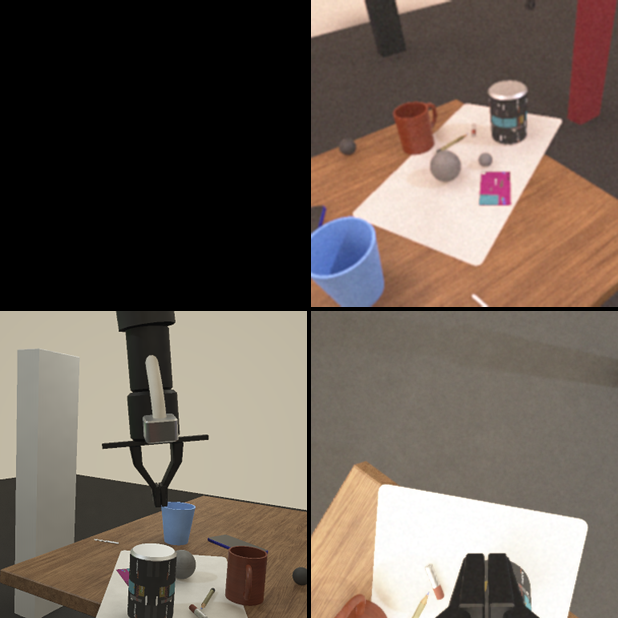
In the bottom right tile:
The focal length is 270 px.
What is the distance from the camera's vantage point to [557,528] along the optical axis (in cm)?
29.9

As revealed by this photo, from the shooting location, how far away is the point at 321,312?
1.096 m

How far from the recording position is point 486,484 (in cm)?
108.8

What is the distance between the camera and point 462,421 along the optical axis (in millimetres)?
1061

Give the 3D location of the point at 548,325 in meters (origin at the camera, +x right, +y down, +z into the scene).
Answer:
(0.297, -0.488, 0.934)

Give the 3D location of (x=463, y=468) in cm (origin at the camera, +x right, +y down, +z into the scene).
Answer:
(0.1, 1.8, 109.5)

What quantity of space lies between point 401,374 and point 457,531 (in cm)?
89.4

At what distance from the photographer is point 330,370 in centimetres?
113.3

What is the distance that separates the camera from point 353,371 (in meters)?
1.114

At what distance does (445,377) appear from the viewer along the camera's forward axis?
104.3 cm

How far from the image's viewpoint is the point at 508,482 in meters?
1.067

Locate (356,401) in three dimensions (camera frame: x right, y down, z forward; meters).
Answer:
(-0.432, -0.253, 1.136)

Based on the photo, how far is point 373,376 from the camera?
110.1 cm
